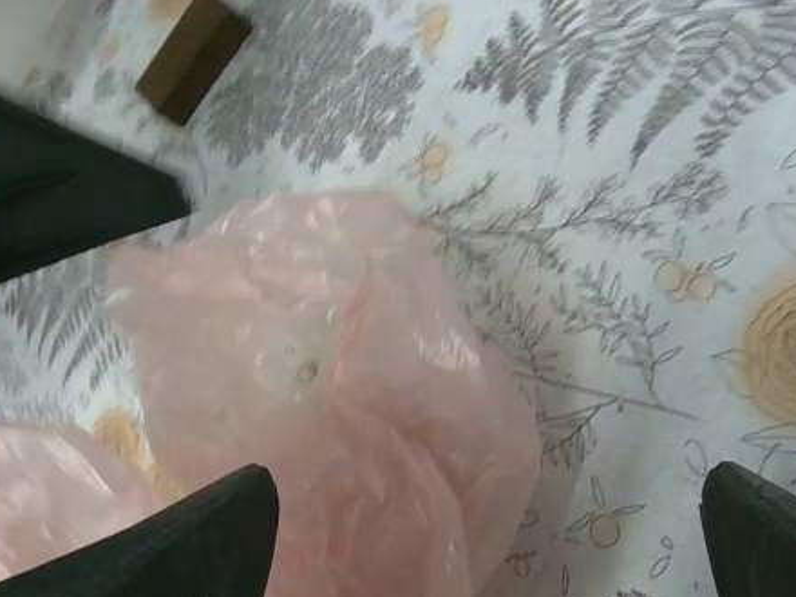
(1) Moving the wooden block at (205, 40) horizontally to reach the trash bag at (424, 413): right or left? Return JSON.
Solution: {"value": "right"}
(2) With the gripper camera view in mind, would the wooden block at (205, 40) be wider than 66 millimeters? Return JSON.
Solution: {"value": false}
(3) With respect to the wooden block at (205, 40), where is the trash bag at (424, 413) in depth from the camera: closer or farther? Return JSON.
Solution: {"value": "closer"}
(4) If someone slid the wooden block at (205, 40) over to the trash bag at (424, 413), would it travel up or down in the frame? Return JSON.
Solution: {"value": "down"}
